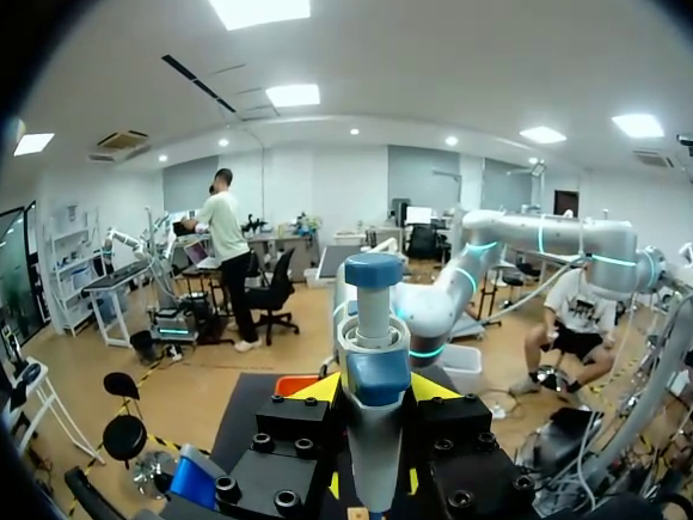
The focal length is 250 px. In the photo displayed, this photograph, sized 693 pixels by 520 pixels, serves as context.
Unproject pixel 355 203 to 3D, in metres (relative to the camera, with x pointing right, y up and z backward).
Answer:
(0.176, 1.175, -5.222)

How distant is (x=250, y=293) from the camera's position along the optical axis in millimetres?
2324

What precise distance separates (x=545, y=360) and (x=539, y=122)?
124.87 inches

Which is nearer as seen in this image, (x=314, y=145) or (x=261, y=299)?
(x=261, y=299)

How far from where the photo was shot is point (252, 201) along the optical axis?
5.099 metres

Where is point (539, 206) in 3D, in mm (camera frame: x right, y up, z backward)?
(3671, 1135, -3791)

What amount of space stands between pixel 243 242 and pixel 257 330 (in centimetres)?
96.7

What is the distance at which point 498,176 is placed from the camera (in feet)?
17.283

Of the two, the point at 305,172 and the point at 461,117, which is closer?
the point at 461,117

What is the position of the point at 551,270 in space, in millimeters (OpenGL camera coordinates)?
(4033, -131, -3830)

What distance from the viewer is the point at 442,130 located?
362.3 centimetres

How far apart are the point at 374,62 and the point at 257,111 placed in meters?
1.850

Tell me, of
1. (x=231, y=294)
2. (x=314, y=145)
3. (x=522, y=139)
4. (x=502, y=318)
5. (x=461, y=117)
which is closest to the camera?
(x=231, y=294)

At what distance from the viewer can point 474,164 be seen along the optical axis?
5248mm

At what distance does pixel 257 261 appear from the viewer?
3561 mm

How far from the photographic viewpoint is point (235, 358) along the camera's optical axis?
204.4cm

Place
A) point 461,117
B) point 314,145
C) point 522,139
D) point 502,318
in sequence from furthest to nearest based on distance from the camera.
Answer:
point 314,145 → point 522,139 → point 461,117 → point 502,318

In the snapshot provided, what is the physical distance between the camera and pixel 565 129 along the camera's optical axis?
2.304m

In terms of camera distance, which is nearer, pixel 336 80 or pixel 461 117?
pixel 336 80

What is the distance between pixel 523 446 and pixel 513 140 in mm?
4699

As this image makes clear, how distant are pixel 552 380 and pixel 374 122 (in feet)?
13.026

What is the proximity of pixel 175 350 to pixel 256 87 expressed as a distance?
2.846 metres

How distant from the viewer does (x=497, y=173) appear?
5.254m
